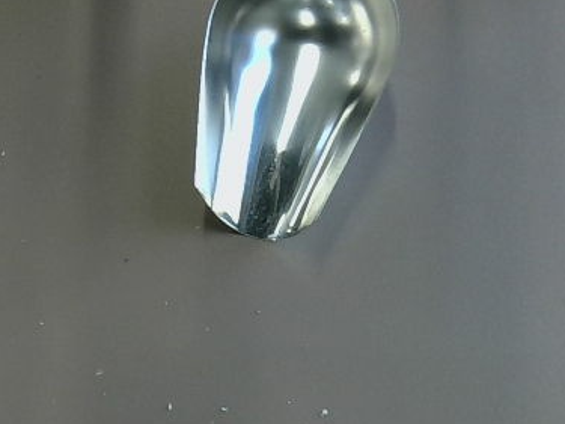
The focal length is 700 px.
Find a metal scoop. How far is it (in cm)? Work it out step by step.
Location: (303, 23)
Endpoints: (203, 71), (371, 107)
Size in pixels = √((371 − 203)² + (107 − 71)²) = 172 px
Actual size ≈ 8.7 cm
Depth = focal length × actual size ÷ size in pixels = 700 × 8.7 ÷ 172 = 35.4 cm
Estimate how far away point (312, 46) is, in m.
0.361
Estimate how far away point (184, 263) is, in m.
0.375
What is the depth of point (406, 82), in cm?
37.8
